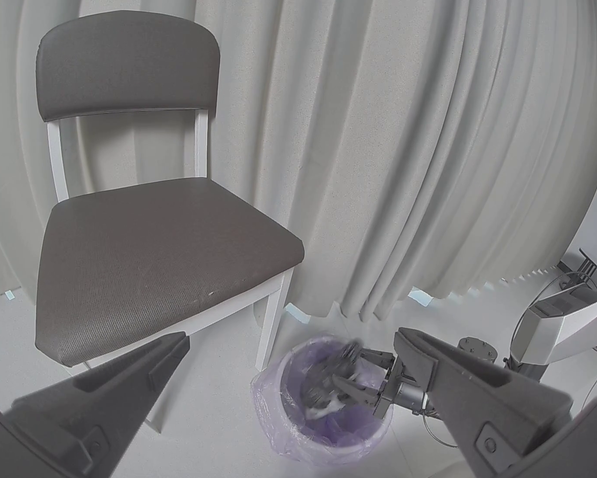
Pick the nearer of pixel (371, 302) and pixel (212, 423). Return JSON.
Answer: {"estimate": "pixel (212, 423)"}
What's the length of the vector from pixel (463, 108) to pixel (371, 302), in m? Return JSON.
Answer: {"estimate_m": 0.639}
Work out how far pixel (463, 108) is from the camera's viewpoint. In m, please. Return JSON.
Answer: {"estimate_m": 0.411}
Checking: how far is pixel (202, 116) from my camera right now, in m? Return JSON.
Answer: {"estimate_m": 0.478}
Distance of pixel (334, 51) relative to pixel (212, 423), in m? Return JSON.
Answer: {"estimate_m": 0.843}
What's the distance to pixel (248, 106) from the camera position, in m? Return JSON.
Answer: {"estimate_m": 0.416}
